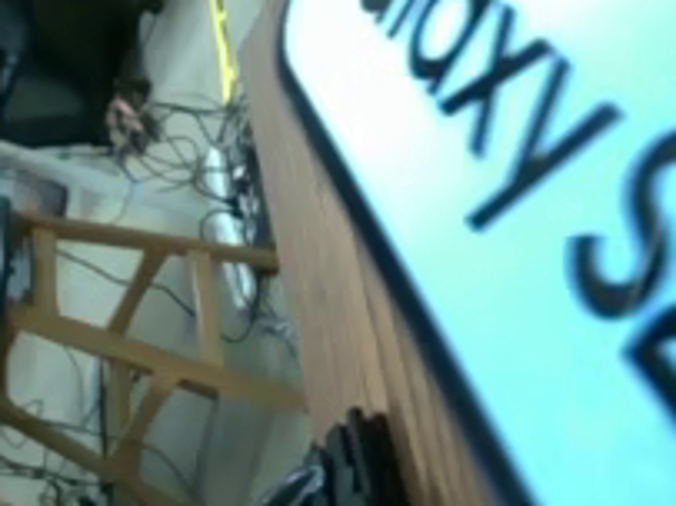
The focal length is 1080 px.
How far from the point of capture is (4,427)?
72.99 inches

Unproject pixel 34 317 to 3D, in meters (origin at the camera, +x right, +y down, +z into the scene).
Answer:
(-0.567, 0.119, 1.959)

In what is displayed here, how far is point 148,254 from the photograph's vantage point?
93.46 inches

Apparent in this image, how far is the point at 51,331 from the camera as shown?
198.7cm

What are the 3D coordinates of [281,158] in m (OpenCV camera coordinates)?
(-0.040, -0.062, 0.724)

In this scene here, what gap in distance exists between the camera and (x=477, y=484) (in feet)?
1.519

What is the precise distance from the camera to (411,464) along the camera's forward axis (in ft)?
1.666

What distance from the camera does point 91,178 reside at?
330.0 centimetres

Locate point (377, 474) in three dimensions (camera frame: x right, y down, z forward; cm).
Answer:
(1.7, 10.2, 50.3)

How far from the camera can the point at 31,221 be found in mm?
2120

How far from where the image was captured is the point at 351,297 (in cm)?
59.5

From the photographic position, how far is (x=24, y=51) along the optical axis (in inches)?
132.58
